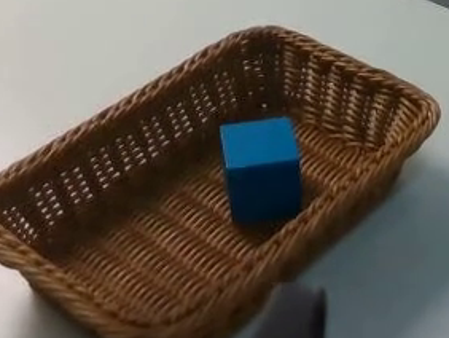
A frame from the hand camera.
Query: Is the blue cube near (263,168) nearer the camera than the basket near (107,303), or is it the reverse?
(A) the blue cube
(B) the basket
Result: B
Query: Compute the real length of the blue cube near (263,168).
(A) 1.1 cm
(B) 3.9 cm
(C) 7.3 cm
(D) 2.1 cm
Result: C
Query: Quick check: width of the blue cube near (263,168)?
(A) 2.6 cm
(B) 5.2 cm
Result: B
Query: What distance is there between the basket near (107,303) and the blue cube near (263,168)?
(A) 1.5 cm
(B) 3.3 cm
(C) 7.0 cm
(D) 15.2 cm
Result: D
